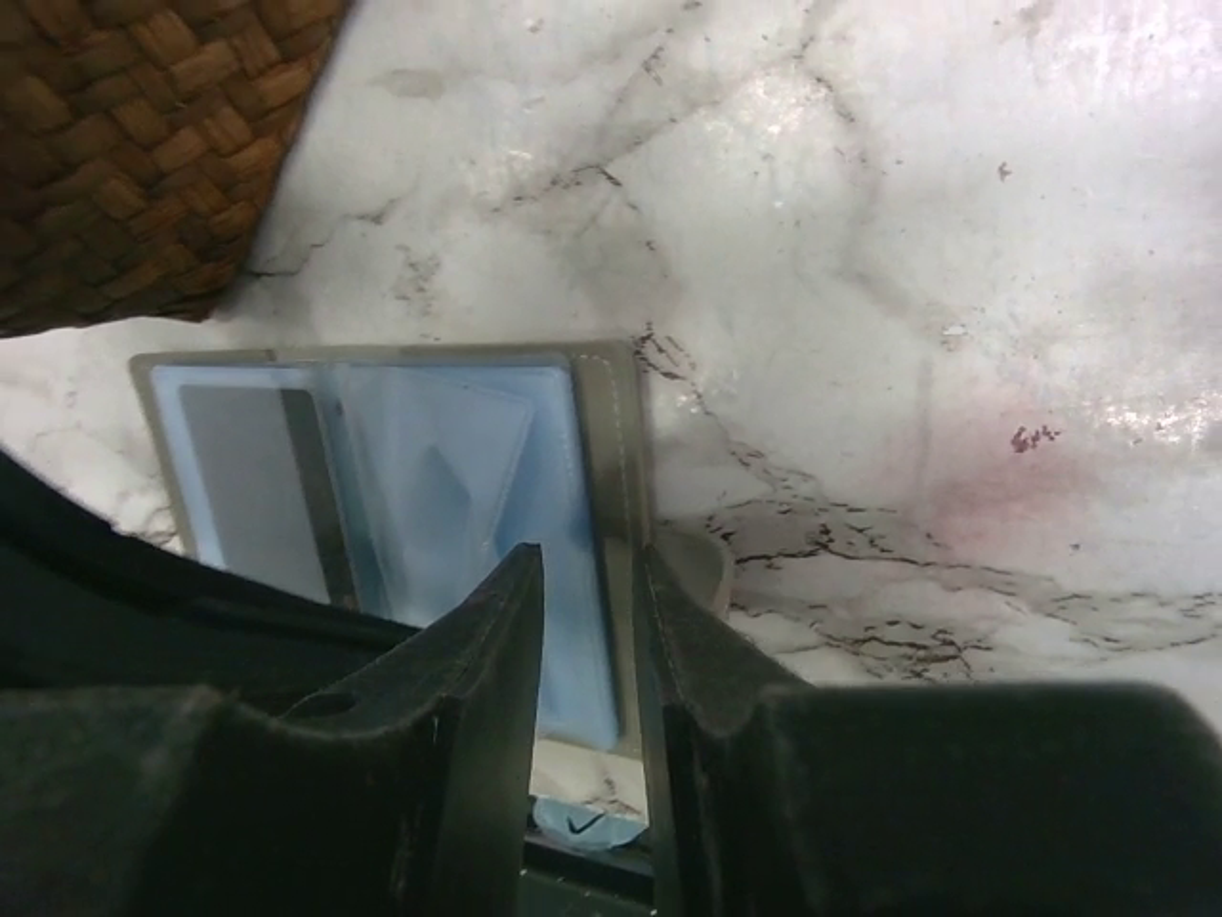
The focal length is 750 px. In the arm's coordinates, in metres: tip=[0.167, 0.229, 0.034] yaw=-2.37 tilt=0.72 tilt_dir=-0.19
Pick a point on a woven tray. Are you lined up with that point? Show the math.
Woven tray: pixel (149, 113)
Where the gripper would land, going straight down: (627, 528)
Error right in the image ≈ -0.078 m
Error up in the image ≈ 0.084 m
Image right, in the arm's axes = (cos(yaw), sin(yaw)) = (cos(-2.37), sin(-2.37)) = (-0.717, -0.697)
Image up, in the arm's axes = (-sin(yaw), cos(yaw)) = (0.697, -0.717)
Move = error right × image right + error up × image up = -0.078 × (-0.717, -0.697) + 0.084 × (0.697, -0.717) = (0.114, -0.006) m
New position = tip + move = (0.167, 0.229) + (0.114, -0.006) = (0.281, 0.223) m
Distance to move = √(0.114² + (-0.006)²) = 0.114 m
Lined up (within 0.02 m)? 0.114 ≥ 0.02, so no
